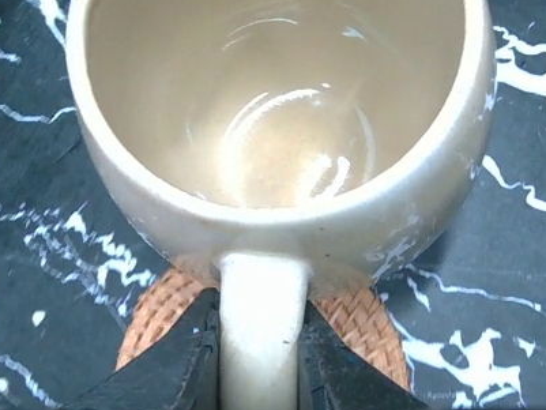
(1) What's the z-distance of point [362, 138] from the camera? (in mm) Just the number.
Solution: 170
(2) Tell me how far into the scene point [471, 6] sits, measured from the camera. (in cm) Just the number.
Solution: 11.8
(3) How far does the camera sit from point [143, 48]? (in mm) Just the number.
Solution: 149
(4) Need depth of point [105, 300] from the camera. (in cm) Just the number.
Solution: 20.8
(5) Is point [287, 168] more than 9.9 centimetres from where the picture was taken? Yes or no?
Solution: Yes.
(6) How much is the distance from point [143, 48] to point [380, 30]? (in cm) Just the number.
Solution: 6.1
